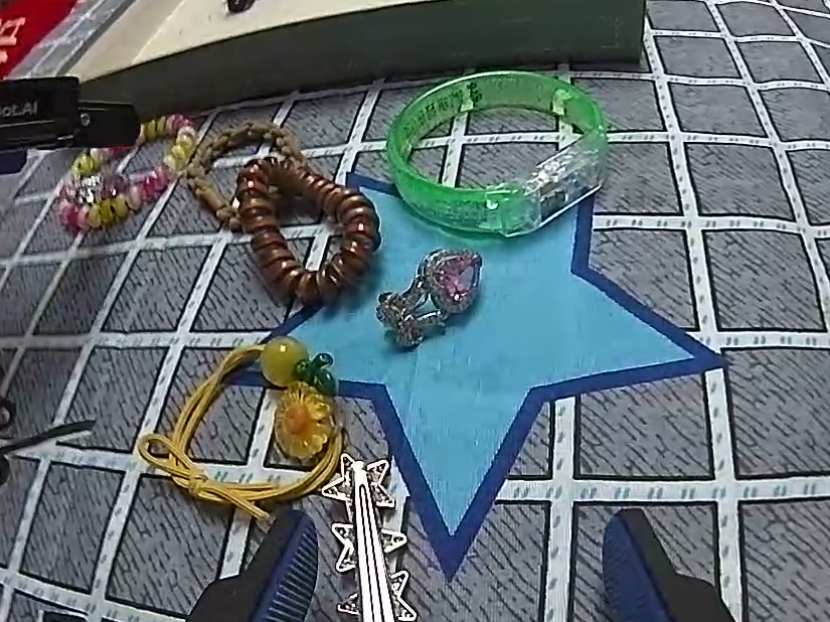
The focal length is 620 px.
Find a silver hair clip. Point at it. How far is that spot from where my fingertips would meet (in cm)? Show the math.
Where the fingertips would meet: at (462, 539), depth ≈ 12.9 cm
Silver hair clip: at (443, 287), depth ≈ 16.5 cm
Forward = object depth − fingertip depth = 16.5 − 12.9 = 3.6 cm
Right of the fingertips ≈ -0.5 cm
Down from the fingertips ≈ -5.8 cm
Total distance = √(forward² + right² + down²) = √(3.6² + (-0.5)² + (-5.8)²) = 6.8 cm
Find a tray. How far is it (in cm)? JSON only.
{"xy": [353, 14], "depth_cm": 21.6}
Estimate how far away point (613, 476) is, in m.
0.141
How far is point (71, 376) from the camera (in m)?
0.181
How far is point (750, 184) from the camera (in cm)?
18.6
